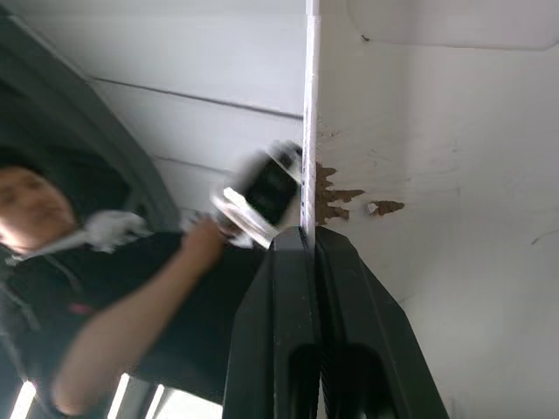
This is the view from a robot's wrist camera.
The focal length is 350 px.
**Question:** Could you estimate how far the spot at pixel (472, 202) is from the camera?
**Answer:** 128 mm

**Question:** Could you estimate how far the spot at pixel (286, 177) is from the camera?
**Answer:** 229 mm

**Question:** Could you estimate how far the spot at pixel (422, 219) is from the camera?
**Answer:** 128 mm

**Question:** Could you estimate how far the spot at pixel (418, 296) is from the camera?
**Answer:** 128 mm

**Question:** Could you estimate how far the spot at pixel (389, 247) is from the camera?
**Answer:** 128 mm

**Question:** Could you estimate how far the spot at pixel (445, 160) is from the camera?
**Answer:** 125 mm

